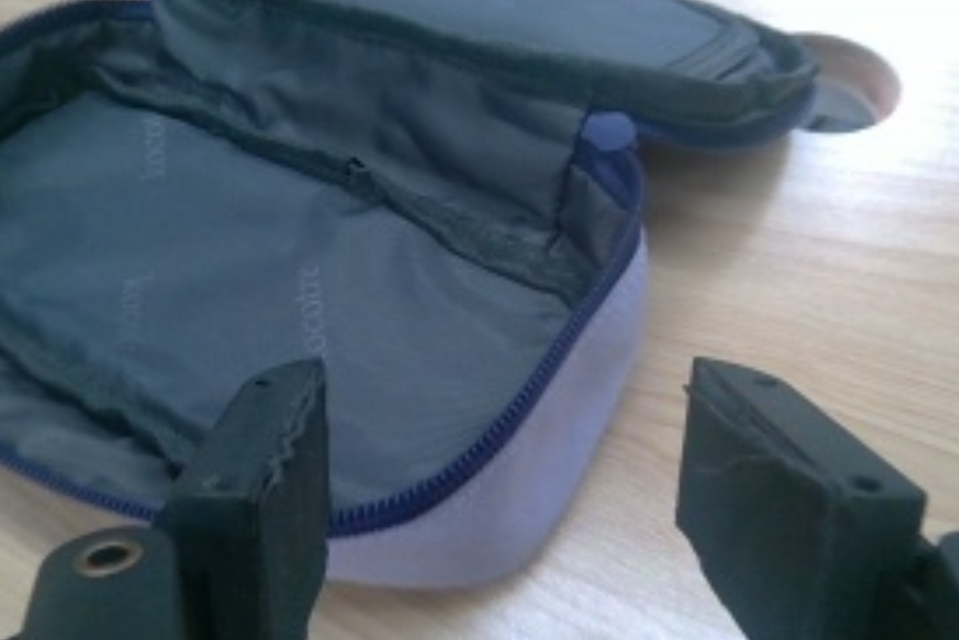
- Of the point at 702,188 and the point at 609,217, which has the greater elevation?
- It's the point at 609,217.
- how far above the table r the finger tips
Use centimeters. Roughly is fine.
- The drop is 6 cm.
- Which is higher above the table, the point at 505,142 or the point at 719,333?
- It's the point at 505,142.
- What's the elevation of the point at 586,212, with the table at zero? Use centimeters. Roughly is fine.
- Its height is 2 cm.
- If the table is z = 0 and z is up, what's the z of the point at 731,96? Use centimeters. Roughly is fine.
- Its height is 4 cm.
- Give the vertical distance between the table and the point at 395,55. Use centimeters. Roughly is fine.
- It's 4 cm up.
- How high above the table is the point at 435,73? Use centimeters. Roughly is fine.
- Its height is 3 cm.
